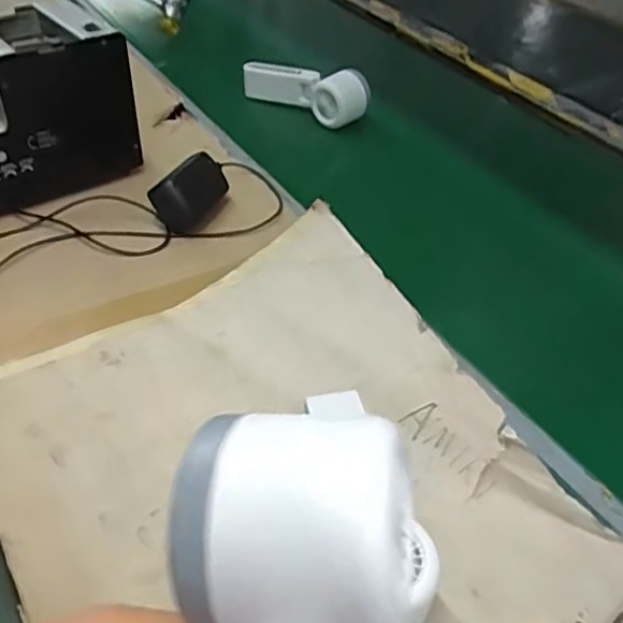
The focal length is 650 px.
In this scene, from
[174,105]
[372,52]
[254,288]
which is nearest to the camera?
[254,288]

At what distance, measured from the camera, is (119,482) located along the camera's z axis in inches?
16.97

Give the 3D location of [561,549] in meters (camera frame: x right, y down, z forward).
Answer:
(0.155, 0.148, 0.407)

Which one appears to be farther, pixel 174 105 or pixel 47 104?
pixel 174 105

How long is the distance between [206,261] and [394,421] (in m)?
0.25

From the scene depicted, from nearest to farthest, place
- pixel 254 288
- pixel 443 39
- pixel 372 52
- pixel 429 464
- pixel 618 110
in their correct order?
pixel 429 464 → pixel 254 288 → pixel 618 110 → pixel 443 39 → pixel 372 52

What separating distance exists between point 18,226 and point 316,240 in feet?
1.01

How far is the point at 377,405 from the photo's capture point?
481 millimetres

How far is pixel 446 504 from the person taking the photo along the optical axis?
0.44m

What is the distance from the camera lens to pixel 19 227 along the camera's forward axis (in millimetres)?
646

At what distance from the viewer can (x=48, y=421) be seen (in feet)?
1.51

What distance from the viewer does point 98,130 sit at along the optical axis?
28.40 inches

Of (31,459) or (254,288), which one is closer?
(31,459)

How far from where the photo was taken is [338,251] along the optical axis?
0.54 metres

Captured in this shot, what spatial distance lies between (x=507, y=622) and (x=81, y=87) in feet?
1.94

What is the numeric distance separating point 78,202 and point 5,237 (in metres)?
0.08

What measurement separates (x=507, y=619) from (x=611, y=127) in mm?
715

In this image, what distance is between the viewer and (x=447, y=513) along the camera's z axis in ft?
1.43

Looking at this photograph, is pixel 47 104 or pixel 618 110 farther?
pixel 618 110

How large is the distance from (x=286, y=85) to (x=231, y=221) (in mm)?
306

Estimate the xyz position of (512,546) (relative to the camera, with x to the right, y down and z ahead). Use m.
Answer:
(0.127, 0.148, 0.412)

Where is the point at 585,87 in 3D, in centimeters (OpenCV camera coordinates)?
(40.2, -32.8, 95.8)

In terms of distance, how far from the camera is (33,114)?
0.66 meters
